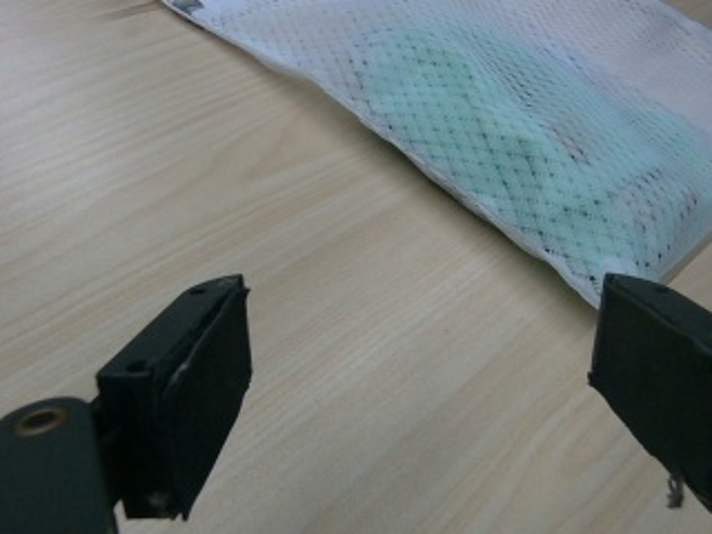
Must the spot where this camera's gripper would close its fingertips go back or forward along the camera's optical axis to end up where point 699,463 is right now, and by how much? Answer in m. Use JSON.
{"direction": "back", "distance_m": 0.044}

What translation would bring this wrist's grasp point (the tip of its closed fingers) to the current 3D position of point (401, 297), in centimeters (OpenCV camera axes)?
(0.1, 0.5, 7.8)

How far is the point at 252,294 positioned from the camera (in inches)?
7.31

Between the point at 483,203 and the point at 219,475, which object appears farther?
the point at 483,203

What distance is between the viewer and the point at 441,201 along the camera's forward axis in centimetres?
22.1

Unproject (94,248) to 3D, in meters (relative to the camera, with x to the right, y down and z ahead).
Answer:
(-0.102, -0.007, 0.193)

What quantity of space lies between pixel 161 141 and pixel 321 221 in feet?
0.292

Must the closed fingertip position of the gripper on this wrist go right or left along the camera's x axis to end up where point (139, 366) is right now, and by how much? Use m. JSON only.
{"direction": "left", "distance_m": 0.046}

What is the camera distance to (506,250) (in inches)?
8.18

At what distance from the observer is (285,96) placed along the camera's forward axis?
0.848 feet

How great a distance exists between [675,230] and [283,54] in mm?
210

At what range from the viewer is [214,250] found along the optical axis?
0.645 feet

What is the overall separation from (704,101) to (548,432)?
25.8 centimetres

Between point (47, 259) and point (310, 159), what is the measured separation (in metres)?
0.115

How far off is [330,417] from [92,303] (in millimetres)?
96

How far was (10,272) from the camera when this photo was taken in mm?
184

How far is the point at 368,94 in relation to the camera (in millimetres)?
230

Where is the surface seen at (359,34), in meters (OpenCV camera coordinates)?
(0.002, -0.120, 0.248)

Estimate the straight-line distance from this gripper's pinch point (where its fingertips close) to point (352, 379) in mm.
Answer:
68

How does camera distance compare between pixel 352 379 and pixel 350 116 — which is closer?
pixel 352 379

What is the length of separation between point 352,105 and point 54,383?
16.5 cm

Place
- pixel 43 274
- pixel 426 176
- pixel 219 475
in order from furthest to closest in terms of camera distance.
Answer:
pixel 426 176
pixel 43 274
pixel 219 475

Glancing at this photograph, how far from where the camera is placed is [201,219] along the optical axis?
0.674 ft

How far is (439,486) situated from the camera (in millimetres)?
149

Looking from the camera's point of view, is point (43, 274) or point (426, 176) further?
point (426, 176)

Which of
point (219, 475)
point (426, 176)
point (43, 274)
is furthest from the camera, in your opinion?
point (426, 176)

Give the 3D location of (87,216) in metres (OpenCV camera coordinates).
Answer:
(-0.109, -0.020, 0.202)
